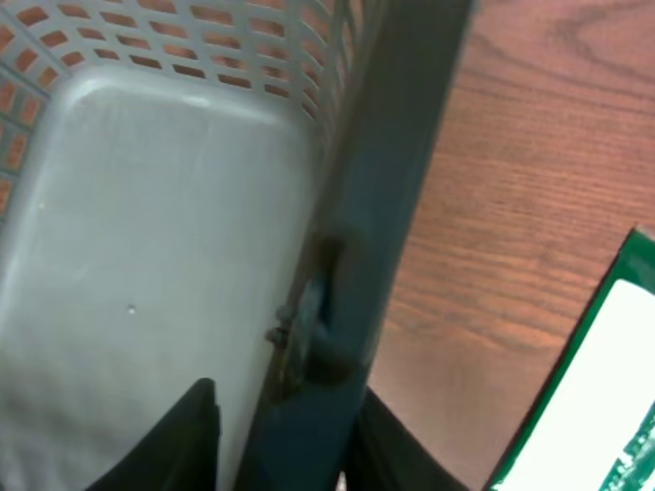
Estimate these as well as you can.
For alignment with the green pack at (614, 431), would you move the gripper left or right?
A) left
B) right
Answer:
B) right
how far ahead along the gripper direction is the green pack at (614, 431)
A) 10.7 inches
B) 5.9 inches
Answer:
B) 5.9 inches
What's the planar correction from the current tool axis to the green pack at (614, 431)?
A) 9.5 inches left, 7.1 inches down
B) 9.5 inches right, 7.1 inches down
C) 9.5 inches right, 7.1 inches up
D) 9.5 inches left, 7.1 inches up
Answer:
B) 9.5 inches right, 7.1 inches down
